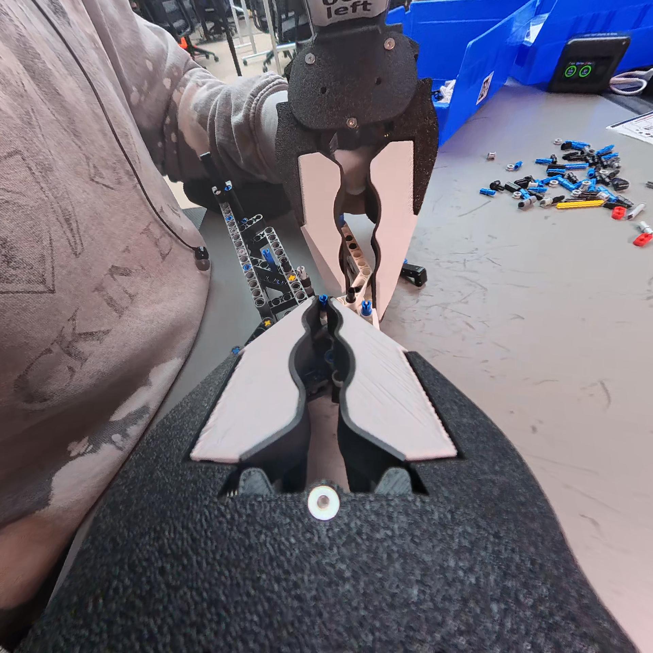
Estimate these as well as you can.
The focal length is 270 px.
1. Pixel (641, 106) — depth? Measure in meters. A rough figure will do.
0.37 meters.
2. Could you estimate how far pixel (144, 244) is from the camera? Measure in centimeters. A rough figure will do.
21 centimeters.
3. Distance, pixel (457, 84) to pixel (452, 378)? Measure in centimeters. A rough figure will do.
34 centimeters.
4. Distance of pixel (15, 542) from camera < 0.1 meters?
No.
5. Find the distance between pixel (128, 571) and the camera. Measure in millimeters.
43 millimeters.
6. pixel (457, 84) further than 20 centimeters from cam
Yes.
